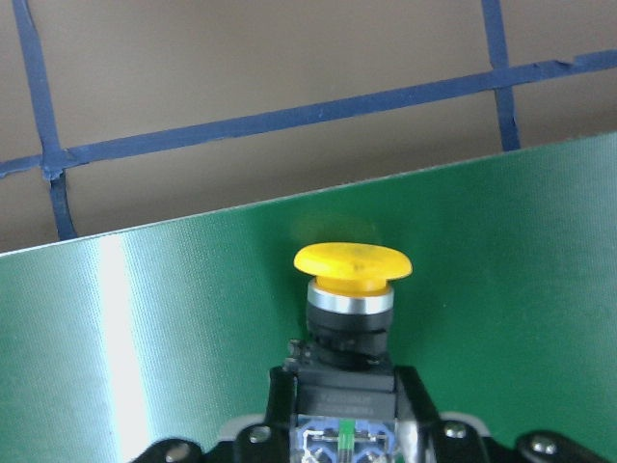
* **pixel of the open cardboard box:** Not found
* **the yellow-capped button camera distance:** 15 centimeters
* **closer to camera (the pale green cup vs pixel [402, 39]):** No pale green cup in this image
